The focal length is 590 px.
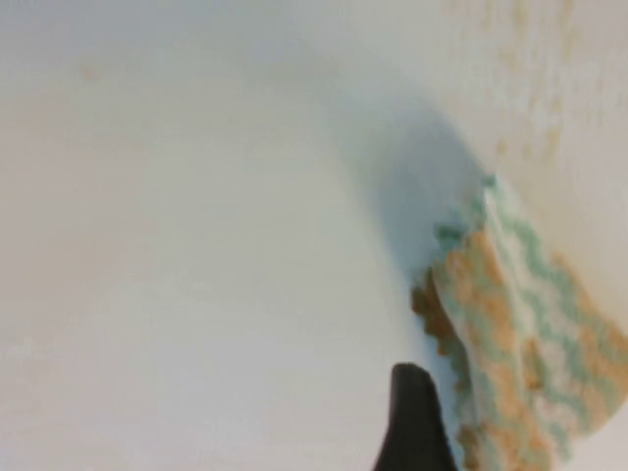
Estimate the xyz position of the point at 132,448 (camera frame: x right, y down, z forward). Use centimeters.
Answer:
(-9.0, 10.7, 30.9)

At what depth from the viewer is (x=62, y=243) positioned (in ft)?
1.003

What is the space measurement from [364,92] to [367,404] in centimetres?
15.3

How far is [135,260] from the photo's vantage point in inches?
11.92

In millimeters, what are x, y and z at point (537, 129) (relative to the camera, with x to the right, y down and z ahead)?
(106, -52, 275)

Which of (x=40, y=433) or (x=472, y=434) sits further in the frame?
(x=40, y=433)

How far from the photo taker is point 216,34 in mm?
286

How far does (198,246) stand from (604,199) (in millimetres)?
194

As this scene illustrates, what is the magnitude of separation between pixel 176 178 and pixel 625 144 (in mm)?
212

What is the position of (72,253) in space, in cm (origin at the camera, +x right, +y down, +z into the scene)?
(-12.0, 0.6, 30.6)

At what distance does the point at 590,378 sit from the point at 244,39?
0.220 m

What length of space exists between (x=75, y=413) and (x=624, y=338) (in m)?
0.272

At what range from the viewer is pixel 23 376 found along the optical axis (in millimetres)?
312

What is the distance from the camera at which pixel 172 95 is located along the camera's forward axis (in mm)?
293

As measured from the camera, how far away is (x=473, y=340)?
0.256 metres

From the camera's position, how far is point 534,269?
0.879 feet

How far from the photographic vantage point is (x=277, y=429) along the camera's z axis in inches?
11.83

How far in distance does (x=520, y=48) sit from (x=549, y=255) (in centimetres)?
9.5

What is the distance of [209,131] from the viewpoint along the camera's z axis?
0.960 feet
